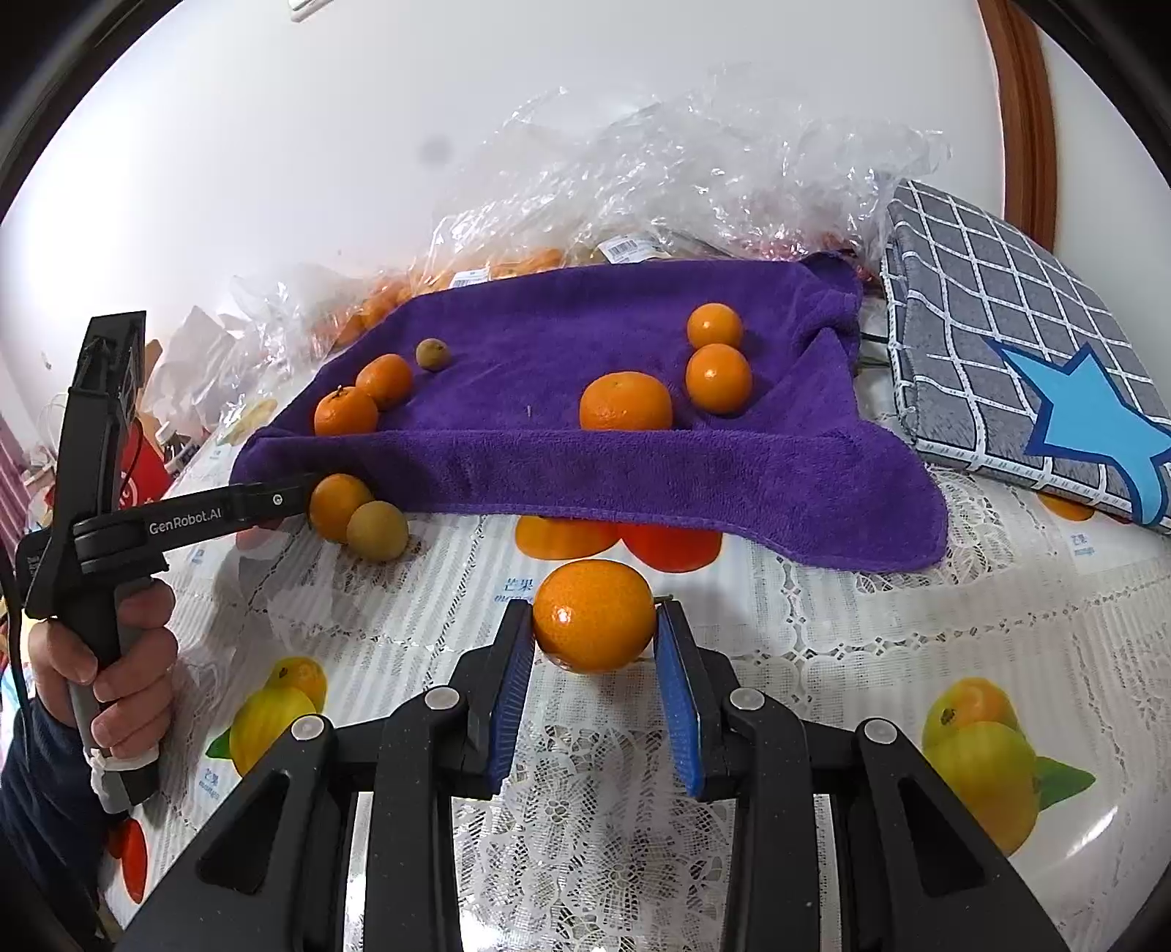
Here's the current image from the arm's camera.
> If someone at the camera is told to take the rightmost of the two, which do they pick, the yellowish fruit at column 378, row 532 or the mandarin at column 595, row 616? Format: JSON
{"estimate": "the mandarin"}
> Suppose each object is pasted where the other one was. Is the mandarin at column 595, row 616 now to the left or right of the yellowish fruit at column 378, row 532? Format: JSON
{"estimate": "left"}
